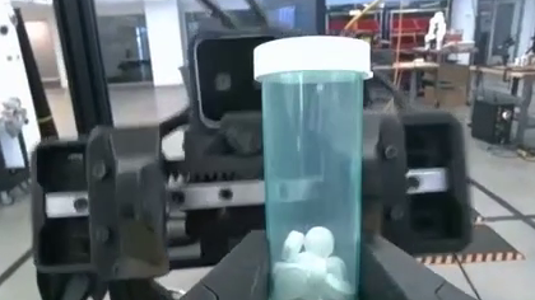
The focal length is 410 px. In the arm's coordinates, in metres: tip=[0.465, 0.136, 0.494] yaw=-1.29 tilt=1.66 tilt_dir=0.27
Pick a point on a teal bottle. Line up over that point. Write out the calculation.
Teal bottle: at (312, 177)
Where the gripper would land: (305, 249)
Offset right in the image ≈ 0.002 m
Offset up in the image ≈ -0.009 m, after correcting for the viewing angle (in raw pixels, the point is above the landing spot)
Image right, in the arm's axes = (cos(yaw), sin(yaw)) = (cos(-1.29), sin(-1.29)) = (0.277, -0.961)
Image up, in the arm's axes = (-sin(yaw), cos(yaw)) = (0.961, 0.277)
Move = offset right * image right + offset up * image up = 0.002 * (0.277, -0.961) + (-0.009) * (0.961, 0.277) = (-0.008, -0.004) m
New position = tip + move = (0.465, 0.136) + (-0.008, -0.004) = (0.457, 0.132) m
Length of the move = sqrt((-0.008)^2 + (-0.004)^2) = 0.009 m
Lined up before moving (within 0.02 m)? 0.009 < 0.02, so yes
